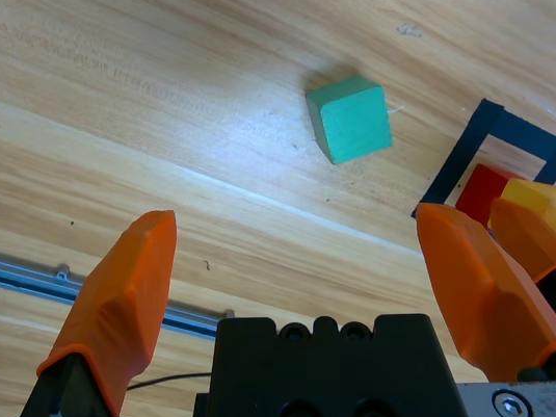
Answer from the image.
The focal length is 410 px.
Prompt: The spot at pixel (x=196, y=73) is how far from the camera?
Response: 26.0 cm

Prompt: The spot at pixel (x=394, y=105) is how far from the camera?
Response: 28.9 cm

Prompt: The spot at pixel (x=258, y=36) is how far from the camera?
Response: 25.6 cm

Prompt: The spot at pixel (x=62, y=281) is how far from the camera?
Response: 30.6 cm

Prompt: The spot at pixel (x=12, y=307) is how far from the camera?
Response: 31.3 cm

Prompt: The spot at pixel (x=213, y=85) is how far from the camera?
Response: 26.6 cm

